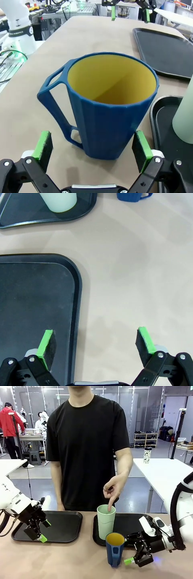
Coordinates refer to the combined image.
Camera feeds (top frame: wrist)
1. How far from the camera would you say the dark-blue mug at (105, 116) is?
About 9.9cm
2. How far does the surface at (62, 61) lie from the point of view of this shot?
About 35.5cm
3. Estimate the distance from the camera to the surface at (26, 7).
About 52.0cm
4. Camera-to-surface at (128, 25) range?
About 61.9cm
